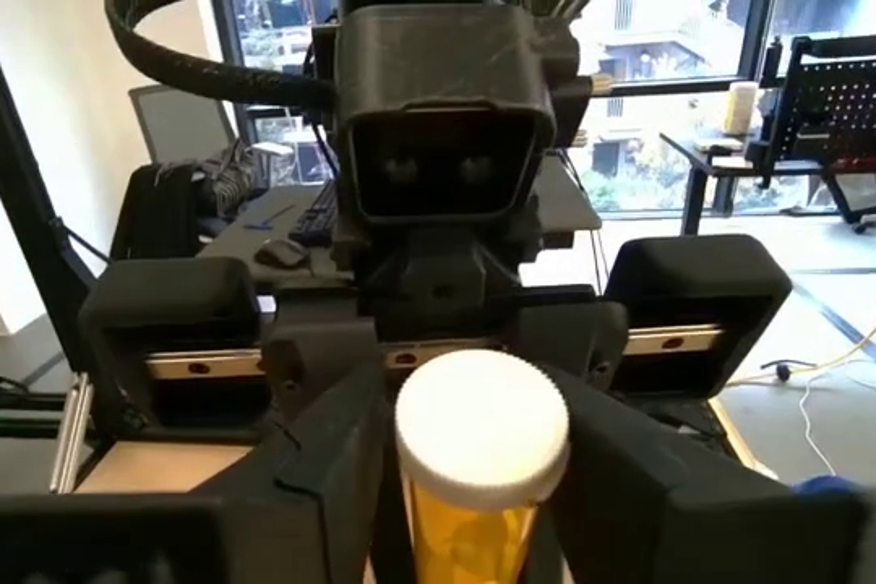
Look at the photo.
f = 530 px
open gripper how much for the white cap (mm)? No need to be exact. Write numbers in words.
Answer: twenty-five millimetres
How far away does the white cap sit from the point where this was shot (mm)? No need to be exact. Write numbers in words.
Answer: seventy-six millimetres
